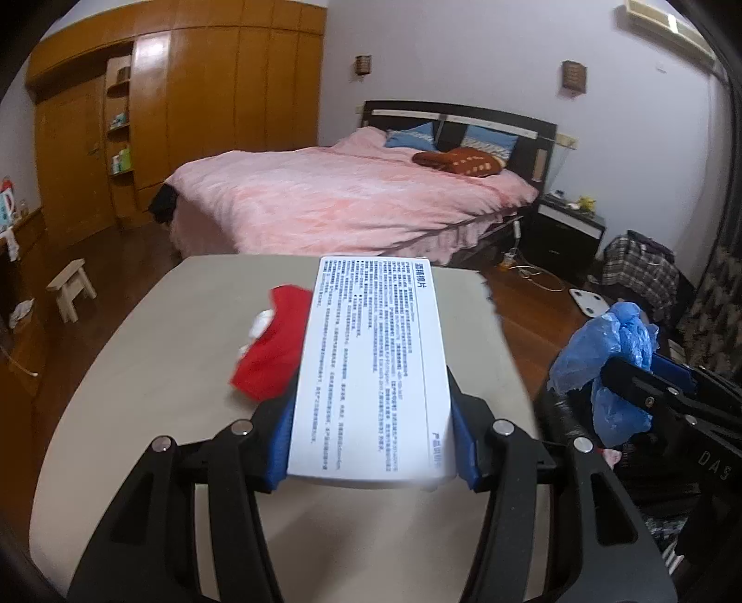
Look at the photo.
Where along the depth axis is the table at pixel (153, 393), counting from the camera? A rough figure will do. About 24 centimetres.
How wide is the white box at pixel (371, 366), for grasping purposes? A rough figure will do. About 5 centimetres.
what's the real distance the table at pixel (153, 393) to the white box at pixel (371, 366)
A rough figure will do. About 29 centimetres.
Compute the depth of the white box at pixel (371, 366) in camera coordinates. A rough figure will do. About 10 centimetres.
